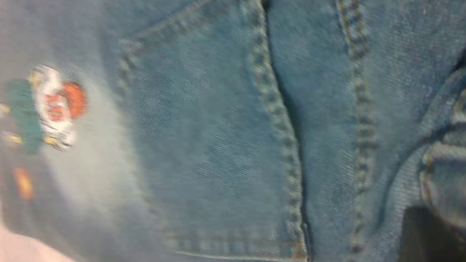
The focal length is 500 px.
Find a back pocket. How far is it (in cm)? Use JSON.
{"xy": [214, 137], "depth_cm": 24.4}
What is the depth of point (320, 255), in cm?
21.1
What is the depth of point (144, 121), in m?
0.285
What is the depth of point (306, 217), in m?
0.214
